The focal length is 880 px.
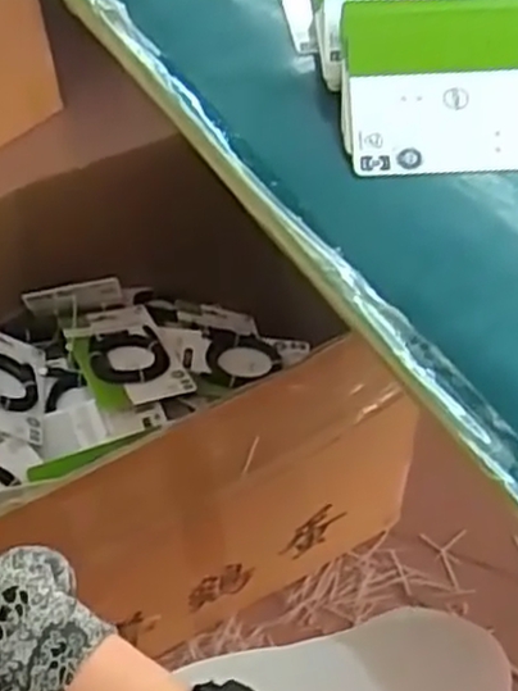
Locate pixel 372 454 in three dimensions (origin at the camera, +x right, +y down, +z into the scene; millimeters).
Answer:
(128, 124, 995)

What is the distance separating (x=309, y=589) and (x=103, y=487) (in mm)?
498

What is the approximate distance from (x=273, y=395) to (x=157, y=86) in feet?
0.973

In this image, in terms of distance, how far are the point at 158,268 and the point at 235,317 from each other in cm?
10.9

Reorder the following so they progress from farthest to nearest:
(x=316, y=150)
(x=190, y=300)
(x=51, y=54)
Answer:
(x=51, y=54)
(x=190, y=300)
(x=316, y=150)

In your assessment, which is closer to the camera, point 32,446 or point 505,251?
point 505,251

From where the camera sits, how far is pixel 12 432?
82.0cm

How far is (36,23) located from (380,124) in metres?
1.278

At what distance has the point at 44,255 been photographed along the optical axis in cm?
101.7

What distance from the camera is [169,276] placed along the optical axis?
1.088m

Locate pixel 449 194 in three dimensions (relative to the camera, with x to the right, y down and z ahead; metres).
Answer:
(0.111, -0.087, 0.533)

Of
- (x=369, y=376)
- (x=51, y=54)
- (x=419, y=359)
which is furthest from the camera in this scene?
(x=51, y=54)

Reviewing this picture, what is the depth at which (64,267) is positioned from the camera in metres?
1.031

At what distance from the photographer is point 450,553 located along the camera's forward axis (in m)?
1.196

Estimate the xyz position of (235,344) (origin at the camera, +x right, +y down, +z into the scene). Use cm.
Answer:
(-2.7, 0.0, 99.5)

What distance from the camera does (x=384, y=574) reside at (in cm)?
117.7

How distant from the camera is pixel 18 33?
1655 mm

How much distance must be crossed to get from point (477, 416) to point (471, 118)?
219 millimetres

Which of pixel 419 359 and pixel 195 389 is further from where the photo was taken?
pixel 195 389

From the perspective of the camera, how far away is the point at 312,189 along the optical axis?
55.5 centimetres

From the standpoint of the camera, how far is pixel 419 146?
21.86 inches

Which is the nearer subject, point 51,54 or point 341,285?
point 341,285

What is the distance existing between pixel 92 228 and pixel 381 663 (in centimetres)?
61.2
